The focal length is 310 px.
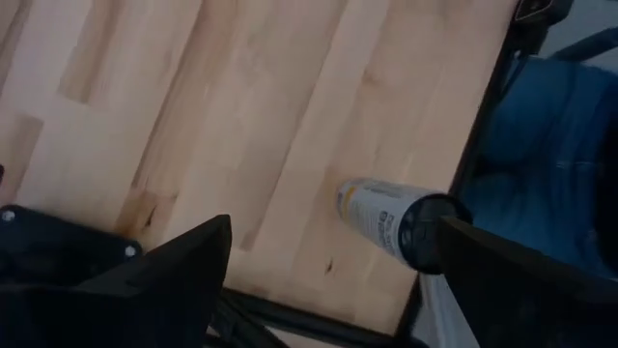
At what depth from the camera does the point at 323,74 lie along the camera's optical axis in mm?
344

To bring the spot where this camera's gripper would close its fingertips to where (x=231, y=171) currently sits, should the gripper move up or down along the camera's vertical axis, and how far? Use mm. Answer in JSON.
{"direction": "up", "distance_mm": 25}

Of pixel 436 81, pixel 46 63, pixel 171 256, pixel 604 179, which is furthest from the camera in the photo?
pixel 604 179

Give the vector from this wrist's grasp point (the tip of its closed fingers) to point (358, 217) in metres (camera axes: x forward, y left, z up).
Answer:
(0.169, -0.032, -0.017)

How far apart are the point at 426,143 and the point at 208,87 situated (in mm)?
255

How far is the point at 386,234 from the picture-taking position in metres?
0.222

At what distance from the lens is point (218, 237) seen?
0.295ft

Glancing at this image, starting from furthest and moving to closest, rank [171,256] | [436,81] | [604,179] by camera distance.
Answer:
[604,179], [436,81], [171,256]

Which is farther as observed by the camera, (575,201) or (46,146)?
(575,201)

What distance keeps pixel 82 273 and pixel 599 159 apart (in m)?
0.774

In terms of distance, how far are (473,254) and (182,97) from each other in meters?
0.309

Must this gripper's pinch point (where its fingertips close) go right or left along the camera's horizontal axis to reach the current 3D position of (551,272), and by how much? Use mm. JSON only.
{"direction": "right", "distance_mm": 42}

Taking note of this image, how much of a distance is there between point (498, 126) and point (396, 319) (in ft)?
1.366

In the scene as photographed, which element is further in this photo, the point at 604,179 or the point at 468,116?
the point at 604,179

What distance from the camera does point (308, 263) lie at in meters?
0.357

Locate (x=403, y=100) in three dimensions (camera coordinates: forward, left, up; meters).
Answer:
(0.364, -0.107, 0.090)

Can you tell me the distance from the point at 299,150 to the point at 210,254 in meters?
0.266

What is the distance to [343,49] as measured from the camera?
346 mm

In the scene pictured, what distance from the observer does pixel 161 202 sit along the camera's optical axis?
0.322 metres

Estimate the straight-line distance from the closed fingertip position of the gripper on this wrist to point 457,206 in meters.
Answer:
0.134

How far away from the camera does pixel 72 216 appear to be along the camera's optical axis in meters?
0.307

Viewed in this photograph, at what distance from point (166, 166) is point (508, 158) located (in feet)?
1.983

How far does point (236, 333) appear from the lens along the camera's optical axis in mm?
283

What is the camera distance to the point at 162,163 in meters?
0.320

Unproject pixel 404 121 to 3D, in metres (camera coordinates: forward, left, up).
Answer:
(0.366, -0.109, 0.065)

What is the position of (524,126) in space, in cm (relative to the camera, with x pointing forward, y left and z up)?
(57.6, -39.8, 9.5)

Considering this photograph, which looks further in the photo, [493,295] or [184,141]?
[184,141]
